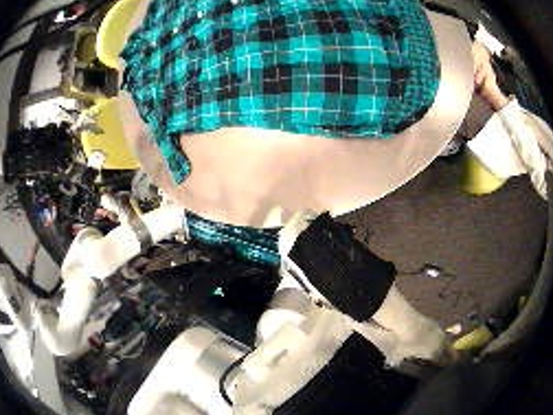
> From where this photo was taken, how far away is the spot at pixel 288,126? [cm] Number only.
20.8
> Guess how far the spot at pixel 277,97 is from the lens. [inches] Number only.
7.7
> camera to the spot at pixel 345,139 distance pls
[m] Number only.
0.200
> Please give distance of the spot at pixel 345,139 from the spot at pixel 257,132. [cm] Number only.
12.7
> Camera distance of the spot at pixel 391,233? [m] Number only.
0.920
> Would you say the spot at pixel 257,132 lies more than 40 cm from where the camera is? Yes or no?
No
